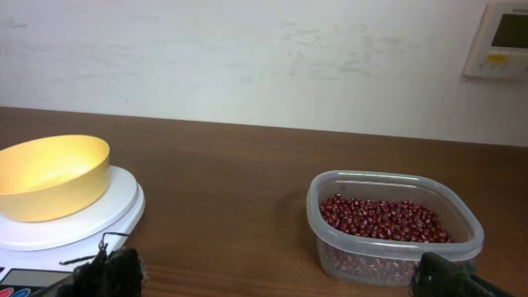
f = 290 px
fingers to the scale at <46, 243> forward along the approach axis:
14.0cm
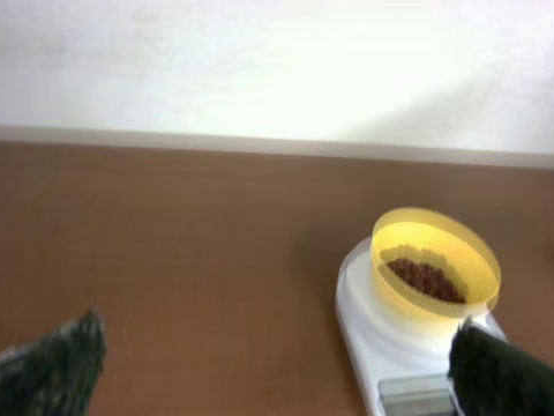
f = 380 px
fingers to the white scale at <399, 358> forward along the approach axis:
16.8cm
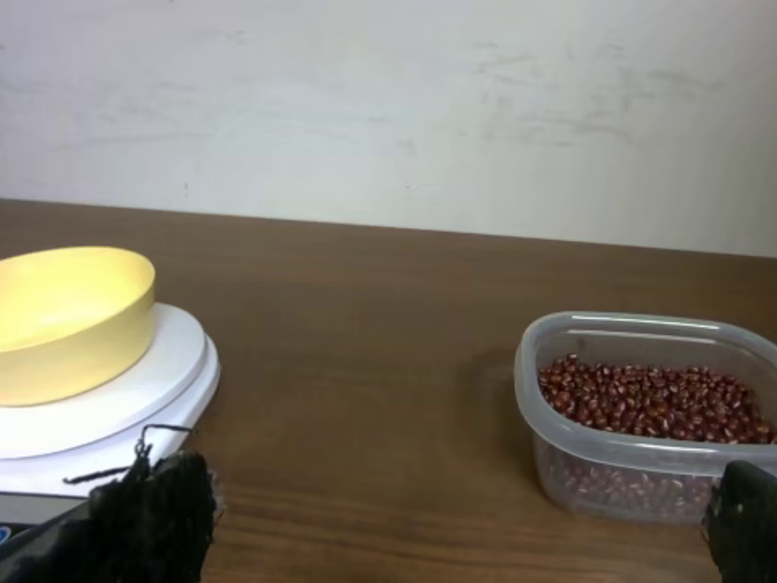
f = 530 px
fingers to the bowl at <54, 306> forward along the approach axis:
24.0cm
